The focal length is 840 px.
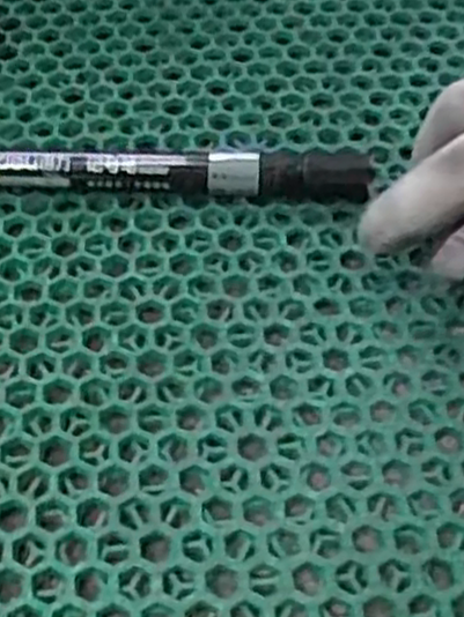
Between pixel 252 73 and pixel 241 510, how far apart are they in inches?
7.67

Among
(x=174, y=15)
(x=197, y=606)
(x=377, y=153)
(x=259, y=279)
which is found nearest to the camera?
(x=197, y=606)

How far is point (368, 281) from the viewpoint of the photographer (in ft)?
0.972

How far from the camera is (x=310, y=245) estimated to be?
0.305m

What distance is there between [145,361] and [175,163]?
7.7 cm

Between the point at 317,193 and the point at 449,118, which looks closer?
the point at 449,118

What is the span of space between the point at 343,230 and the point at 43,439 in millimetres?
132

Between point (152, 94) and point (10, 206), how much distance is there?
0.261 feet

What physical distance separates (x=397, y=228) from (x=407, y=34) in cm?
14.2

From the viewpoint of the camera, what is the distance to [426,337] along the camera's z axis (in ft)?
0.929

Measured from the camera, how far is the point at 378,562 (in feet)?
0.775

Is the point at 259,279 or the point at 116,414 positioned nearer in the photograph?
the point at 116,414

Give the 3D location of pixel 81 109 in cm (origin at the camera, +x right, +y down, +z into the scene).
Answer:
(-6.2, -8.1, 34.4)

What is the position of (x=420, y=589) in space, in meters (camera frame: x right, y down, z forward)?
(0.052, 0.078, 0.231)

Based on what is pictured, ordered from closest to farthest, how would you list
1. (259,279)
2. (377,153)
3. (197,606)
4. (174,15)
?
(197,606) < (259,279) < (377,153) < (174,15)

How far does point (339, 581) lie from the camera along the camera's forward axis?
0.770 feet

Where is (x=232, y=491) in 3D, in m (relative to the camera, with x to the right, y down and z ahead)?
(0.000, 0.055, 0.249)

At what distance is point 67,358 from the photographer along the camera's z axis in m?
0.272

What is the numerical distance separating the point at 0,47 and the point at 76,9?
4.1cm

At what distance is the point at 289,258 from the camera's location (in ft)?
0.996

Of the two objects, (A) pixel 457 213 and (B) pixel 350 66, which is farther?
(B) pixel 350 66

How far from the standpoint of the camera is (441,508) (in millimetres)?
247

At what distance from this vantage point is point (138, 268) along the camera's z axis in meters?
0.295
